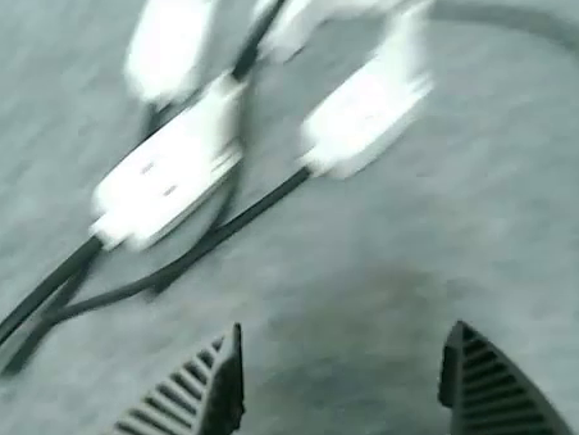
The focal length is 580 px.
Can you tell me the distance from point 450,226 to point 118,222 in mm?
114

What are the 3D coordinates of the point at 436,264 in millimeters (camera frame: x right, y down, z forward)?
(50, 16, 199)

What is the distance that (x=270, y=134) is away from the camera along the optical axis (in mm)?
214

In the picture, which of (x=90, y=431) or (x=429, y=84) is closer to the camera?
(x=90, y=431)

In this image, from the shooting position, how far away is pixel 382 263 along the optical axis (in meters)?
0.196

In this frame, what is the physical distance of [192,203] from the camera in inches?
7.82

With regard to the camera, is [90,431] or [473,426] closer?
[473,426]

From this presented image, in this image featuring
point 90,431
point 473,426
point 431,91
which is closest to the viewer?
point 473,426

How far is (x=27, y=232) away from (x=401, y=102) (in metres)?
0.139

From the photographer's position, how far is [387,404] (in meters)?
0.178

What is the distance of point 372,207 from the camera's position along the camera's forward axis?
0.669 ft

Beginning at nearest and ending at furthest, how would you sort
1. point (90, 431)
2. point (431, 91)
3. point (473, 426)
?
point (473, 426)
point (90, 431)
point (431, 91)

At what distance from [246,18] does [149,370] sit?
14.0 cm

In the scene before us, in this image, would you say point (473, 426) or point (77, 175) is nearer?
point (473, 426)

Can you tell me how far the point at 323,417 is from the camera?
174mm

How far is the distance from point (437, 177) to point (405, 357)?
0.218 feet

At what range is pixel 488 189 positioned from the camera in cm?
21.1

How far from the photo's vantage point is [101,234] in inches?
7.63

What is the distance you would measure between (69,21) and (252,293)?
0.136 meters

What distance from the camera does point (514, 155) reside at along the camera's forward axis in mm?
215

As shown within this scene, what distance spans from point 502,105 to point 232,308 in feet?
0.416

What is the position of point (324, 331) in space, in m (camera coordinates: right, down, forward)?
(0.011, 0.037, 0.185)

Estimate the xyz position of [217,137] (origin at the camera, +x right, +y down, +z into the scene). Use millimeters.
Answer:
(-25, -28, 202)
